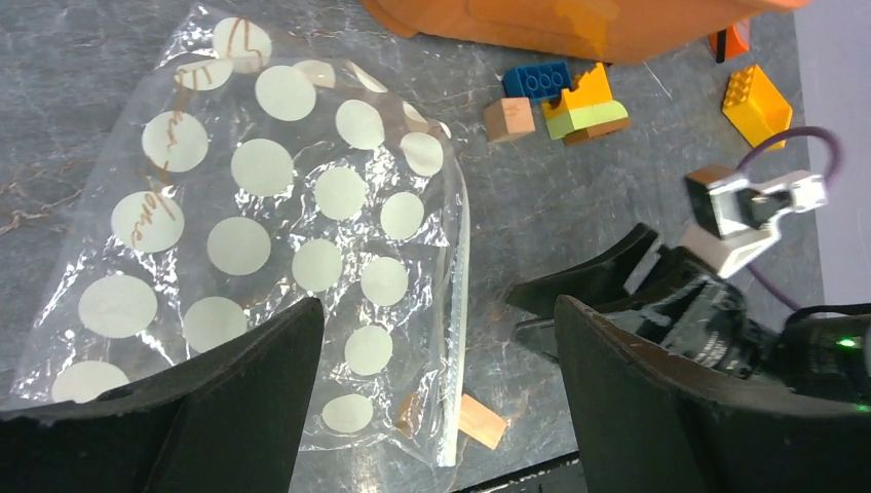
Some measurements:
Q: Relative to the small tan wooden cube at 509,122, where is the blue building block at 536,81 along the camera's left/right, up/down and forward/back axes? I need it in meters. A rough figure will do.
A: 0.03 m to the right, 0.04 m up and 0.03 m forward
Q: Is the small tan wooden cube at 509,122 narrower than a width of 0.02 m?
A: no
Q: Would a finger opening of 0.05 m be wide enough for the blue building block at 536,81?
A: yes
